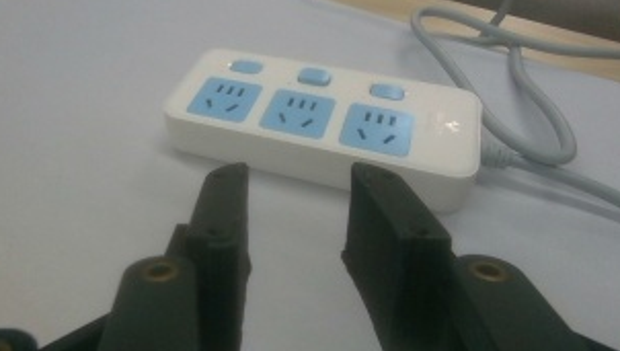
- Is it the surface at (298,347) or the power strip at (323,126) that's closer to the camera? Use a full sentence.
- Of the surface at (298,347) and the power strip at (323,126), the shallower in depth is the surface at (298,347).
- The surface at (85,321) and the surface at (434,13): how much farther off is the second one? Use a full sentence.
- Along the optical axis, the surface at (434,13) lies beyond the surface at (85,321) by 0.157 m.
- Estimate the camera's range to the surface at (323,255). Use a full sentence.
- The estimated depth of the surface at (323,255) from the camera is 0.216 m.
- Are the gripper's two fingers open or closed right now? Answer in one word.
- Open
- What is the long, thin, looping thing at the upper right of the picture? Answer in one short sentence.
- It is a grey electrical cable.
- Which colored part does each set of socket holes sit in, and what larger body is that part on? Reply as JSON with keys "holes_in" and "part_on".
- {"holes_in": "blue square panel", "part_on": "white casing"}
